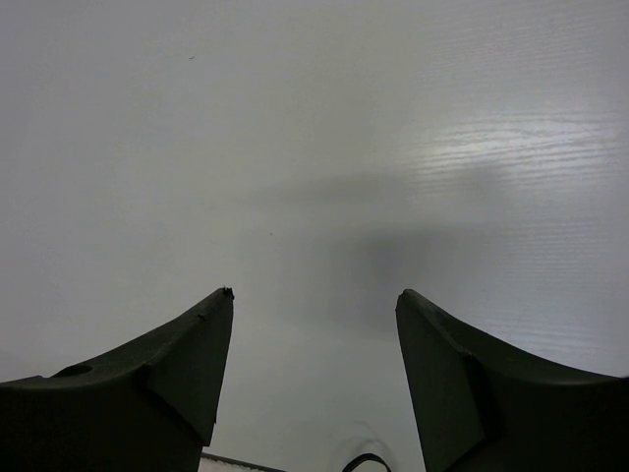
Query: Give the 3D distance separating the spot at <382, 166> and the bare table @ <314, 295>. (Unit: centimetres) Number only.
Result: 12.3
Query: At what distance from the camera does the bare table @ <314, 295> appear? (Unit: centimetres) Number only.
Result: 33.5
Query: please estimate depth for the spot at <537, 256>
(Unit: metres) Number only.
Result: 0.266
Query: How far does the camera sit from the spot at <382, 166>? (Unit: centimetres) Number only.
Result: 29.6
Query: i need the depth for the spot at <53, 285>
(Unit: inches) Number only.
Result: 18.3
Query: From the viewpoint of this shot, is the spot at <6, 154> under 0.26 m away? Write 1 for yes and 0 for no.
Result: 0
